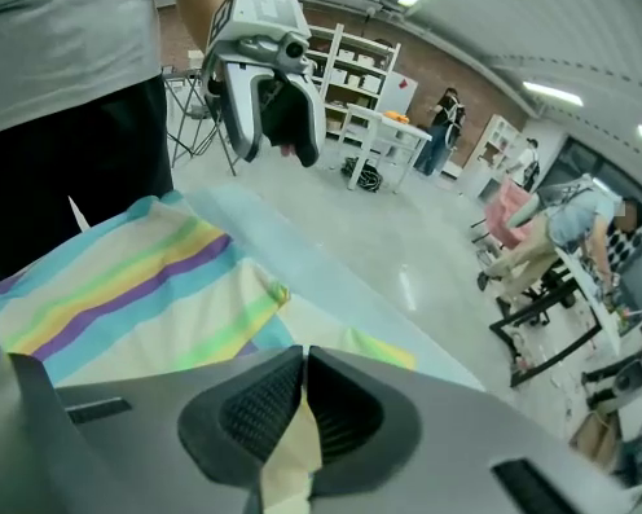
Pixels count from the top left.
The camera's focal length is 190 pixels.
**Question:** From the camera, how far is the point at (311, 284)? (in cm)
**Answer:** Relative to the camera, the point at (311, 284) sits at a depth of 26.9 cm.

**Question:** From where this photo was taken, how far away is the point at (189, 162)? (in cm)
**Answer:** The distance from the camera to the point at (189, 162) is 169.5 cm.

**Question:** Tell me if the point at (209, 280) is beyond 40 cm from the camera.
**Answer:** no

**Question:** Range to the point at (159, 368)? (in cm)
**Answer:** Looking through the camera, the point at (159, 368) is about 14.1 cm away.

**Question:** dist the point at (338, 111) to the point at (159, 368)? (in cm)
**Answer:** As the crow flies, the point at (338, 111) to the point at (159, 368) is 426.9 cm.

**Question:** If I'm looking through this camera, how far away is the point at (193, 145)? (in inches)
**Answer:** The point at (193, 145) sits 73.1 in from the camera.

